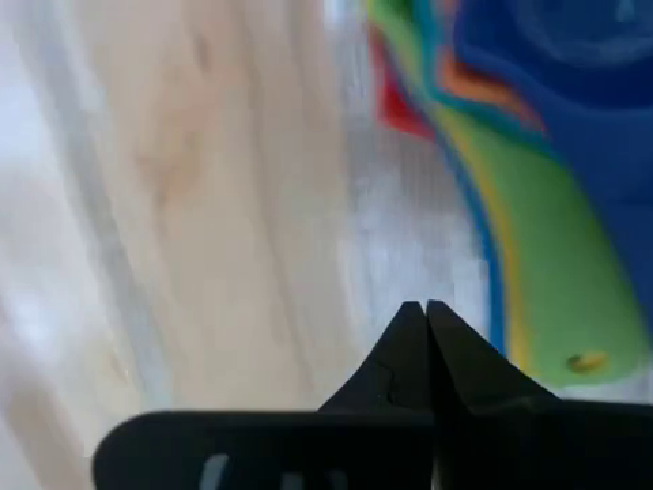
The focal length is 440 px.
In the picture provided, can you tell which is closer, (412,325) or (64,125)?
(412,325)

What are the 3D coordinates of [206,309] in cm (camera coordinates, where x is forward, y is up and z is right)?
(20.1, -2.8, -5.2)

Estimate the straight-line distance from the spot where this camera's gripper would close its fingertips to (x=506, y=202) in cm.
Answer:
5.6

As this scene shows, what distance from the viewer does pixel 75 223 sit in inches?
7.94

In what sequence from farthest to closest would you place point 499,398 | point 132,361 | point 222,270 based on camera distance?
point 132,361
point 222,270
point 499,398

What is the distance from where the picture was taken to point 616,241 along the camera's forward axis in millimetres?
130

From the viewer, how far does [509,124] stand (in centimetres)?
12.8

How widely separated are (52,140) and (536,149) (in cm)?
18.5

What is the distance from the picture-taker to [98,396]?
0.773 ft

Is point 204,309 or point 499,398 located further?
point 204,309

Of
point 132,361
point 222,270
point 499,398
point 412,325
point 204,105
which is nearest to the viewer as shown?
point 499,398

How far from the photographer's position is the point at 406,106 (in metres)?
0.149

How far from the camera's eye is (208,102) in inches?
6.64

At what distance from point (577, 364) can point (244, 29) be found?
16.5 cm

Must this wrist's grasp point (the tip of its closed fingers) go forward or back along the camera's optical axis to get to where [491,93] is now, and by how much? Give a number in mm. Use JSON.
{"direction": "forward", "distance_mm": 19}

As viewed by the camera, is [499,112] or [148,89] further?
[148,89]

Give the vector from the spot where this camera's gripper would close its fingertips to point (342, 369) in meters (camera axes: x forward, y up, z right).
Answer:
(0.088, -0.036, -0.014)

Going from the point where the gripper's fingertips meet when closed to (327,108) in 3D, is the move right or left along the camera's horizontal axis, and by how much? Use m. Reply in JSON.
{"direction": "left", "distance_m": 0.021}

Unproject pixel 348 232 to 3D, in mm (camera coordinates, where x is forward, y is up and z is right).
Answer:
(172, 5, 9)

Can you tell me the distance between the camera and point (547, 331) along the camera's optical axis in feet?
0.477

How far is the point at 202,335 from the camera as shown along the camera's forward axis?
20.7cm

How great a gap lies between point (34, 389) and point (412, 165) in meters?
0.227

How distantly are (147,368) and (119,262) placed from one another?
5.5 centimetres

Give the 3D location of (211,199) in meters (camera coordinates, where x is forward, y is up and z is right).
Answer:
(0.182, 0.018, -0.045)

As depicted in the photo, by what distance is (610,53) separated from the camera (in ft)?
0.378

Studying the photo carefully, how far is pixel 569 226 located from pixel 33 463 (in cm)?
30.4

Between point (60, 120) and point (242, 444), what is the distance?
19.2 cm
